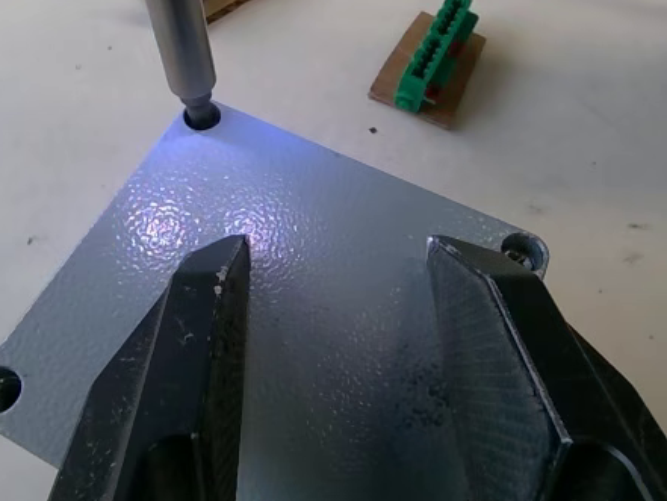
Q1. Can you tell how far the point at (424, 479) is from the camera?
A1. The point at (424, 479) is at a depth of 92 millimetres.

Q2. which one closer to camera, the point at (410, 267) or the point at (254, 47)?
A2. Looking at the point at (410, 267) and the point at (254, 47), the camera sits closer to the point at (410, 267).

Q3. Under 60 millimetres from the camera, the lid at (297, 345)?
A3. no

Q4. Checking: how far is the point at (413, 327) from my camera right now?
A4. The estimated depth of the point at (413, 327) from the camera is 103 millimetres.

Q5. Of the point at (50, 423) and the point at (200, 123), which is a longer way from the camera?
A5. For the point at (50, 423) versus the point at (200, 123), the deeper object is the point at (200, 123).

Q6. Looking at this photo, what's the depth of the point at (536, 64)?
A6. Measured from the camera, the point at (536, 64) is 210 millimetres away.

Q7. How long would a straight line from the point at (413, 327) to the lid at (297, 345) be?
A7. The segment joining the point at (413, 327) and the lid at (297, 345) has a length of 20 millimetres.

